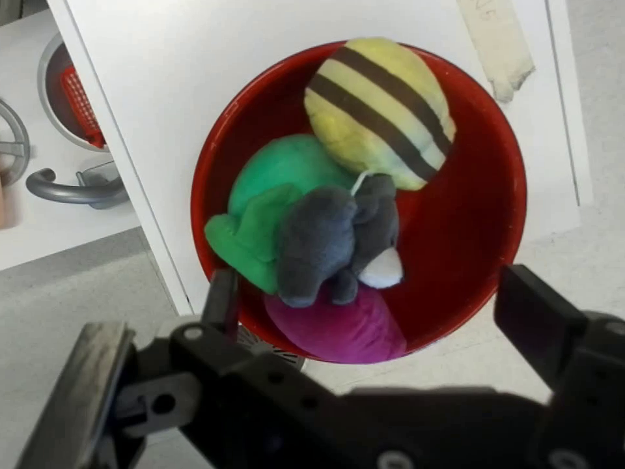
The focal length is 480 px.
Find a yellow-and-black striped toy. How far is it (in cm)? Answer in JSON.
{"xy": [381, 111], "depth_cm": 17.2}
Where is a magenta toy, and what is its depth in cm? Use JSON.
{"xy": [346, 326], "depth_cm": 21.7}
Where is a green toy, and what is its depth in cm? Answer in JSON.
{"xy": [284, 169], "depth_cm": 22.1}
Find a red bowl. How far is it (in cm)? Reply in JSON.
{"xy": [463, 234], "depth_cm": 25.4}
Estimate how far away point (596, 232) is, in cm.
110.9
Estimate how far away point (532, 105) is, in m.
0.258
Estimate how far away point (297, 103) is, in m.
0.240
